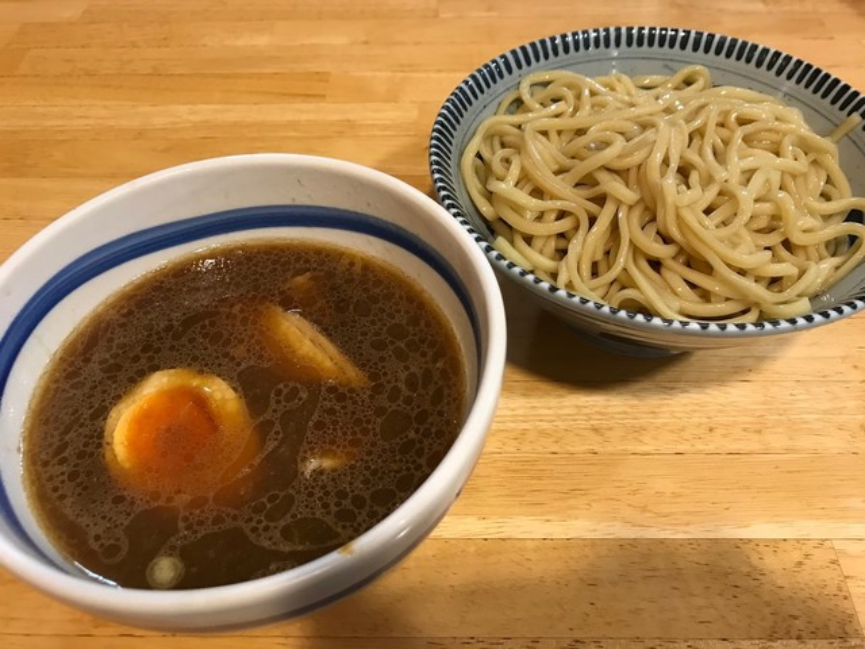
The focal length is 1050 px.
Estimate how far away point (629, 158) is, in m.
0.404
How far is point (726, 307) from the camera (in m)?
0.385
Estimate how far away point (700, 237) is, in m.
0.388
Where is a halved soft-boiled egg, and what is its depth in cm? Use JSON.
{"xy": [179, 436], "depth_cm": 31.0}
